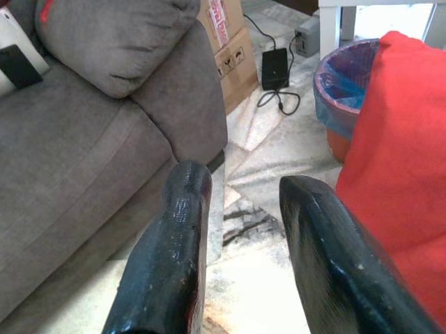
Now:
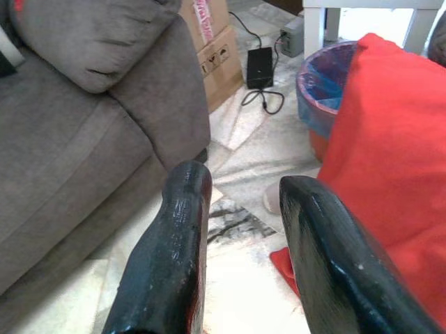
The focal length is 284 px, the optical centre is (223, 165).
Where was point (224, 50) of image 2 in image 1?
[239, 52]
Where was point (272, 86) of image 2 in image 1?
[288, 87]
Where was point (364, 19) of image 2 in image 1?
[380, 16]
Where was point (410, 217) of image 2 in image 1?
[438, 214]
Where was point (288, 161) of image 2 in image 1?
[306, 161]
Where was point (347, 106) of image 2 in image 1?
[370, 105]
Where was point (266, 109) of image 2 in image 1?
[282, 110]
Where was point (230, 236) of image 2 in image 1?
[249, 236]
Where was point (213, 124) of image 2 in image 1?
[230, 125]
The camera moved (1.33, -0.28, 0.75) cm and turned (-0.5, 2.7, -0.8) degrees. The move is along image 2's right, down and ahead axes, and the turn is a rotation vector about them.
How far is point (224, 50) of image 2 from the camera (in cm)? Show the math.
Match in image 1: (239, 52)
Lens distortion: small
With the camera's turn undone = (239, 52) rotated by (0.5, -2.7, 0.8) degrees = (227, 49)
Disparity in x = 227 - 224 = 3 px, too small to triangulate
Estimated depth: about 94.5 cm
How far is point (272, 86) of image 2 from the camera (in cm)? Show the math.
Match in image 1: (288, 87)
Lens distortion: small
With the camera's turn undone = (288, 87) rotated by (0.5, -2.7, 0.8) degrees = (275, 86)
Disparity in x = 275 - 272 = 3 px, too small to triangulate
Estimated depth: about 106.1 cm
